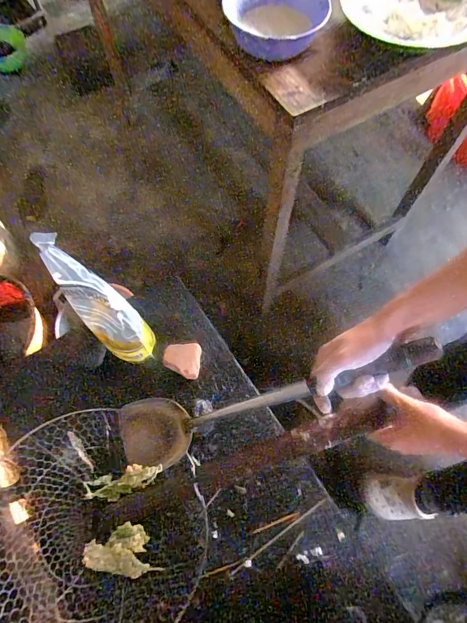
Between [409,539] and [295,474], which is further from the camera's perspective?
[409,539]

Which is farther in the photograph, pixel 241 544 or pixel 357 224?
pixel 357 224

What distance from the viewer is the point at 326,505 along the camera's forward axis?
0.558 m

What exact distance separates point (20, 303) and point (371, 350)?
1248mm

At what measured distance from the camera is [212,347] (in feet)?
2.236

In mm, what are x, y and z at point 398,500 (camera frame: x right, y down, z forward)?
(464, 532, 990)

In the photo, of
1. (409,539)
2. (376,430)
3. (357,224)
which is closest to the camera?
(376,430)

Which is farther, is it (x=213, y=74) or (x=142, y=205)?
(x=142, y=205)

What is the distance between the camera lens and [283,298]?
128.9 centimetres

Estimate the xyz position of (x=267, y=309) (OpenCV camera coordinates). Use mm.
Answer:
(121, -4, 1292)

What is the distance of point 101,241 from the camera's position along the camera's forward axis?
1.824m

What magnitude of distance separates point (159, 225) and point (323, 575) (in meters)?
1.333

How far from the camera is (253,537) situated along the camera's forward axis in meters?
0.543

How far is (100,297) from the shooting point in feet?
1.620

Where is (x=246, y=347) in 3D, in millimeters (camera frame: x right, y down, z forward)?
(48, 141, 1362)

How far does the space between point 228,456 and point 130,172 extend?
1.322 m

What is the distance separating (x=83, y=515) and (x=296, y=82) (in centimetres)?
72.0

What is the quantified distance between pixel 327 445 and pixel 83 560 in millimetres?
385

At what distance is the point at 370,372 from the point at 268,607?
0.383m

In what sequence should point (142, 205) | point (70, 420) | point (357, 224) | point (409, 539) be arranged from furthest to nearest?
point (142, 205) > point (357, 224) > point (409, 539) > point (70, 420)

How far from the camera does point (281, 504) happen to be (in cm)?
56.0

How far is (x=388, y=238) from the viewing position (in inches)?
53.51

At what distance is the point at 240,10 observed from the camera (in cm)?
59.3
